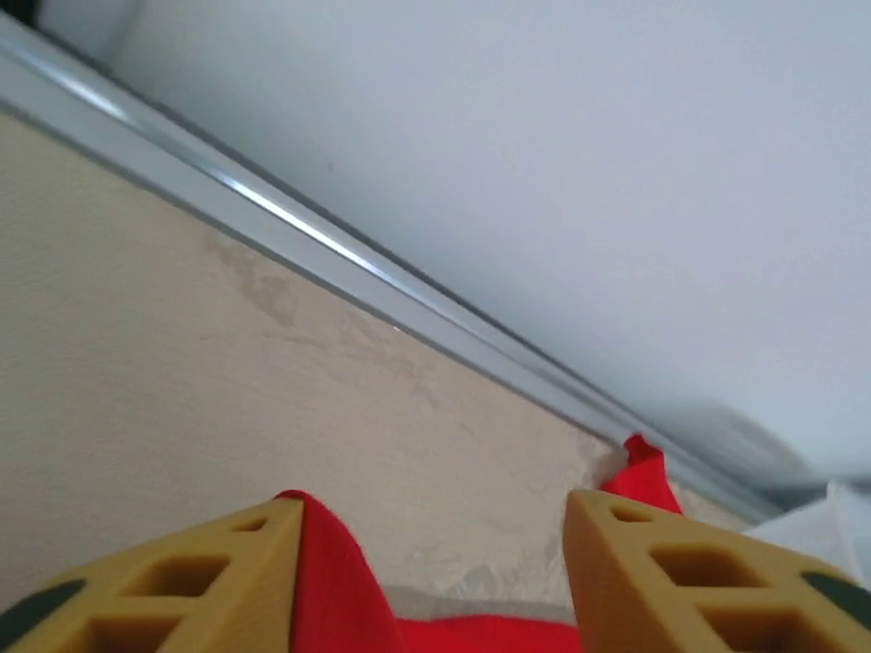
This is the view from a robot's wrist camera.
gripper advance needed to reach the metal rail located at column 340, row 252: 22.1 cm.
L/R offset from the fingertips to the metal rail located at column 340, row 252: Left: 5.3 cm.
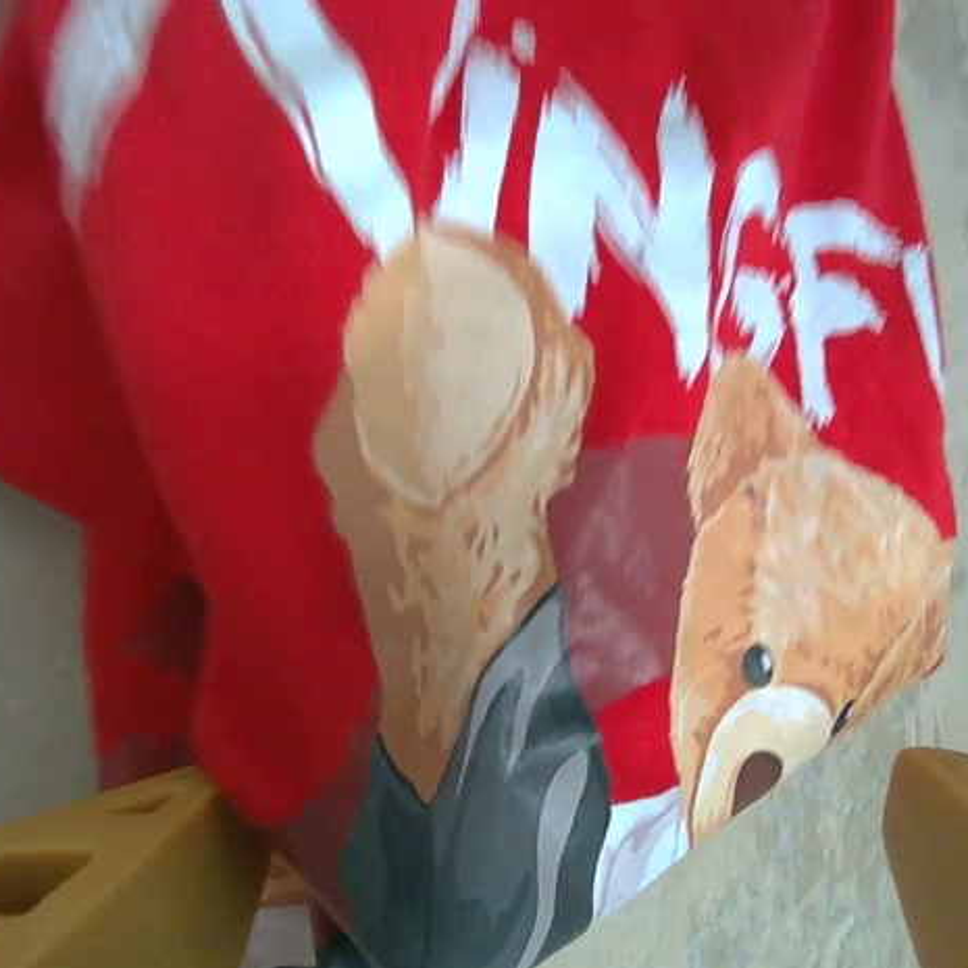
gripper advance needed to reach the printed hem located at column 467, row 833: 0.8 cm.
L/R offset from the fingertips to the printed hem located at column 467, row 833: Left: 1.4 cm.
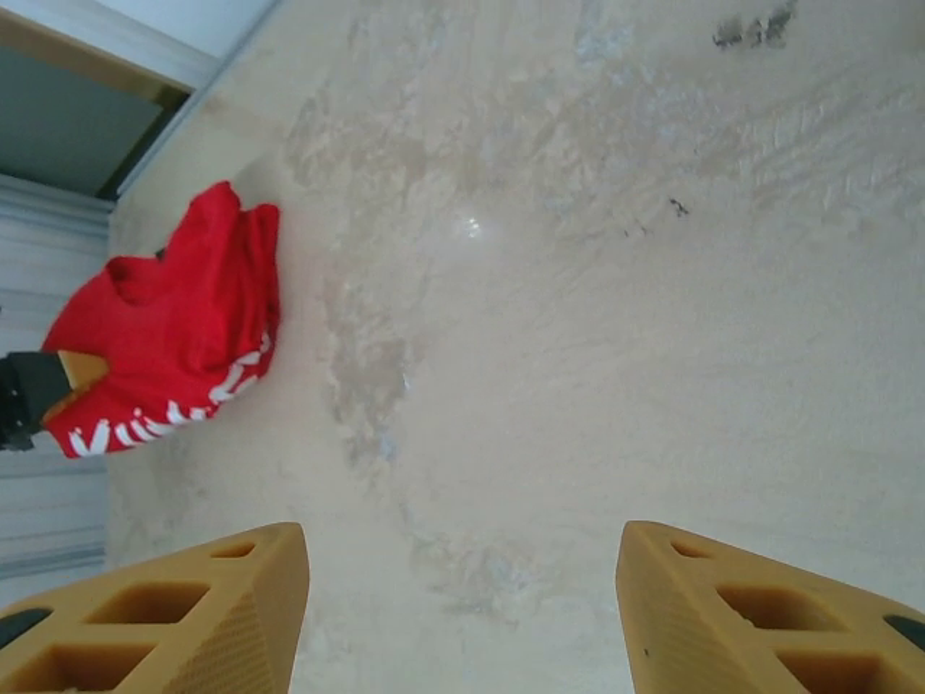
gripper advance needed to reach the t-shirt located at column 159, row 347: 33.0 cm.
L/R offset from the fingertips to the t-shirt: Left: 24.4 cm.
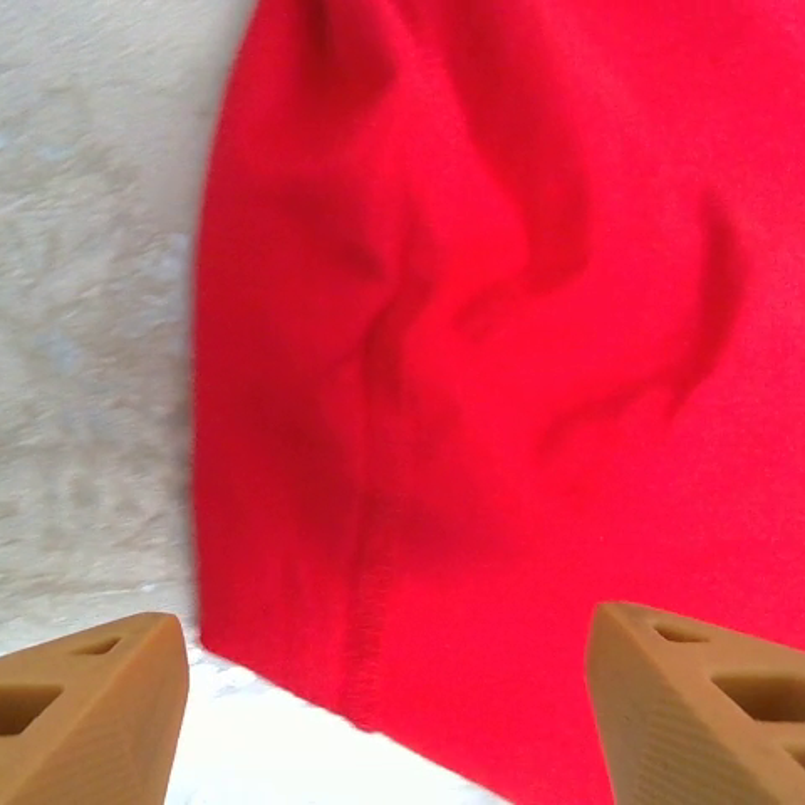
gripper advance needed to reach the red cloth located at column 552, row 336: 8.7 cm.
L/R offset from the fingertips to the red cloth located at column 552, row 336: Right: 4.3 cm.
